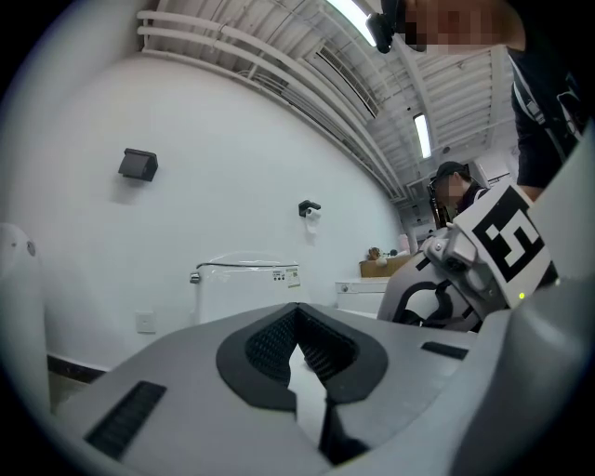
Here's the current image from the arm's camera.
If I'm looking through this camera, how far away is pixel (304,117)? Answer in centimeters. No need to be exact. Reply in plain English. In camera coordinates, pixel (304,117) has a depth of 156 centimeters.
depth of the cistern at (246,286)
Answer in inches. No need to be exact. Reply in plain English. The depth of the cistern at (246,286) is 16 inches.
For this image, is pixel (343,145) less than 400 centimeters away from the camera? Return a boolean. true
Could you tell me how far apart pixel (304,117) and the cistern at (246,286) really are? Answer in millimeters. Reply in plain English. The distance of pixel (304,117) from the cistern at (246,286) is about 2119 millimeters.
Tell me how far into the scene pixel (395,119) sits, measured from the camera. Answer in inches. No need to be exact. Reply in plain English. Pixel (395,119) lies at roughly 68 inches from the camera.
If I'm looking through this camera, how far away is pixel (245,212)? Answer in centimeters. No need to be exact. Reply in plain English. Along the camera's viewing axis, pixel (245,212) is 81 centimeters out.
